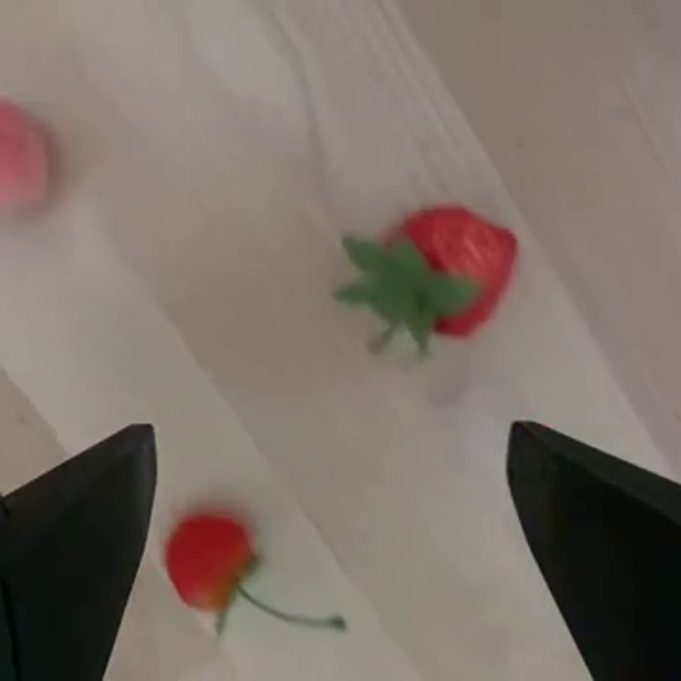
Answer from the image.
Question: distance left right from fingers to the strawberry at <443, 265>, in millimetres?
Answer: Right: 27 mm.

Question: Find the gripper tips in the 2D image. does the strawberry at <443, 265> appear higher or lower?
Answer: Higher.

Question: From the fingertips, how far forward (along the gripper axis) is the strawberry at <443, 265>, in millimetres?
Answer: 36 mm.

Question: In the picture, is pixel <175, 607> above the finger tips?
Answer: No.

